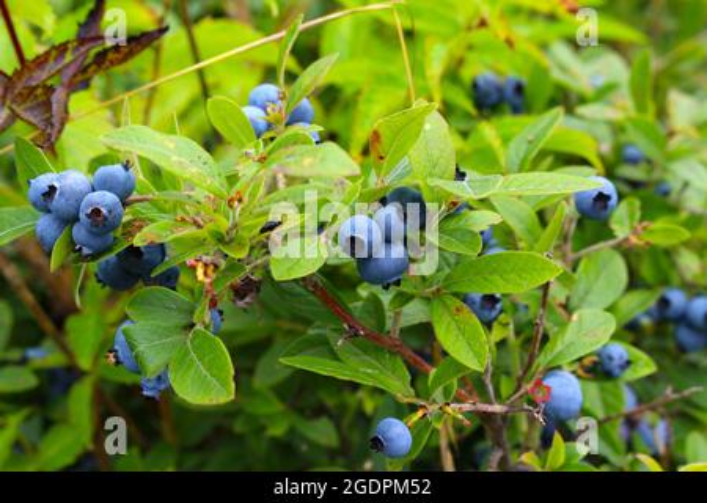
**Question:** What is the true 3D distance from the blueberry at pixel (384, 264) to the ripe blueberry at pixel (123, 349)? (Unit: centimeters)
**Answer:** Close to 5.3 centimeters.

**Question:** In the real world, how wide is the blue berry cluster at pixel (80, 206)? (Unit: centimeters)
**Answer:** About 1.8 centimeters across.

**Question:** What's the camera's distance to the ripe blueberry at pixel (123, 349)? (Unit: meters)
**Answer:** The camera is 0.269 meters from the ripe blueberry at pixel (123, 349).

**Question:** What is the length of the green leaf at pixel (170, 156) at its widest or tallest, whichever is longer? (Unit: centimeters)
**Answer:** Best guess, 2.3 centimeters.

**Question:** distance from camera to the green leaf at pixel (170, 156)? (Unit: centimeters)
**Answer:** 25.1 centimeters, roughly.

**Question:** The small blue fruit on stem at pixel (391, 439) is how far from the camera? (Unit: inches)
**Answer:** Close to 10.5 inches.

